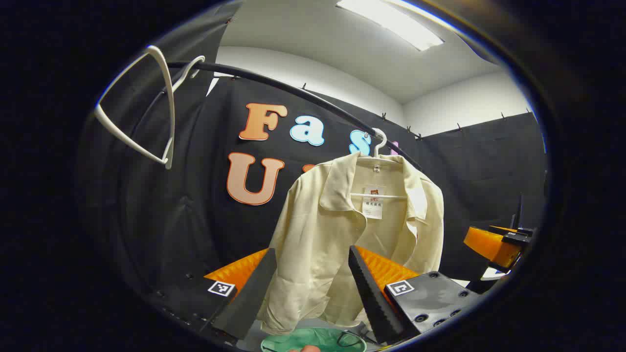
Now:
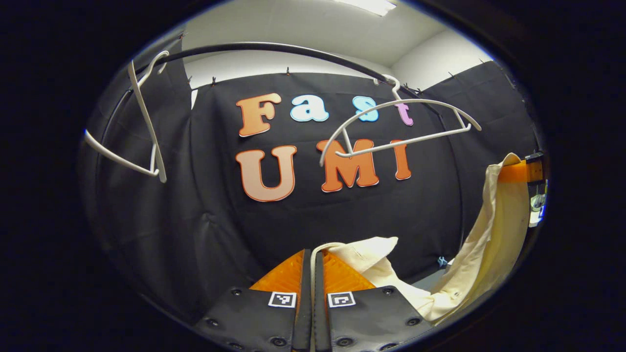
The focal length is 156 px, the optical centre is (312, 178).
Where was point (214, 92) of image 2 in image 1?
[232, 86]
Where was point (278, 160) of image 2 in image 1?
[265, 170]
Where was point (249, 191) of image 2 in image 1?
[230, 189]
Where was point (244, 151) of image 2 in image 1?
[238, 152]
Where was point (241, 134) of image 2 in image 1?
[241, 135]
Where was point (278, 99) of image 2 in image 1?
[284, 112]
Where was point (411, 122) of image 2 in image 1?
hidden
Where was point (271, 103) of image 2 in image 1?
[277, 115]
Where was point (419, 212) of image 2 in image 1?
hidden
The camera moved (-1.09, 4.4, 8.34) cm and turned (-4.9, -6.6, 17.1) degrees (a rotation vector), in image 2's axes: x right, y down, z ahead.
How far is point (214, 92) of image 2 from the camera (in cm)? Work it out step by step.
In image 1: (232, 86)
Lens distortion: too large to triangulate
Depth by eye ≈ 79.9 cm
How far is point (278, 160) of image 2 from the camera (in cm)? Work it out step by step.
In image 1: (265, 170)
Lens distortion: small
With the camera's turn undone = (265, 170) rotated by (4.9, 6.6, -17.1) degrees = (281, 168)
Disparity in y = 168 − 160 = 8 px, too small to triangulate
Depth by eye ≈ 76.0 cm
